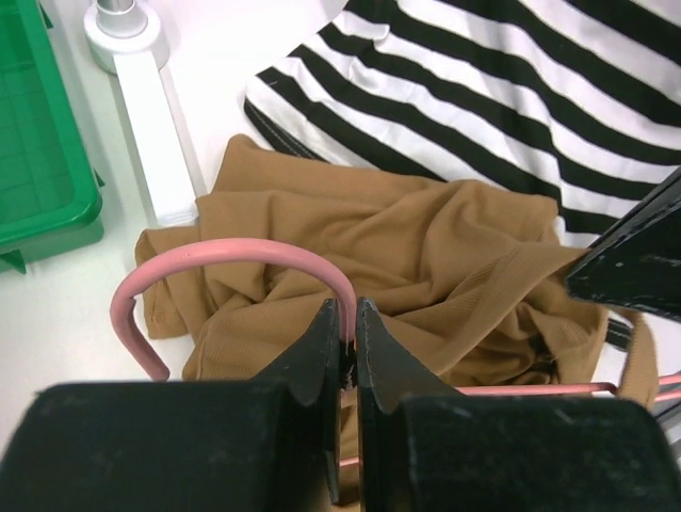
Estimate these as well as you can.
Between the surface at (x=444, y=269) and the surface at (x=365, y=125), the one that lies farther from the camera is the surface at (x=365, y=125).
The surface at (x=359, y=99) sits 333 mm from the camera.
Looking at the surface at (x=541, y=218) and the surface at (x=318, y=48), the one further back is the surface at (x=318, y=48).
